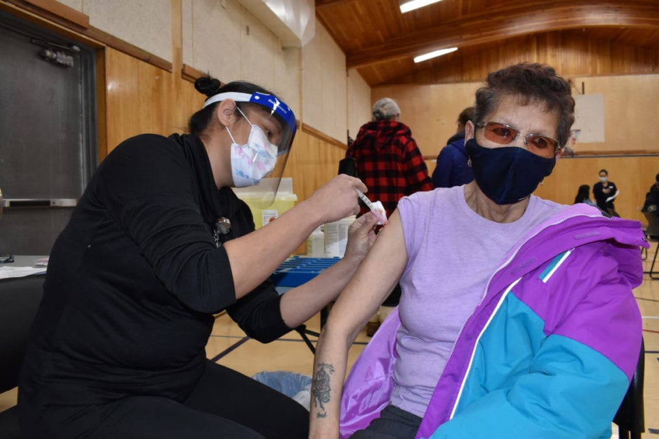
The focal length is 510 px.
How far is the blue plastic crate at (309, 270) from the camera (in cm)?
188.3
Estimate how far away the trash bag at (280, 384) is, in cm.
233.0
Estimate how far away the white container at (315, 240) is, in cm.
276.4
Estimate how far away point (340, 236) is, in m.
2.586
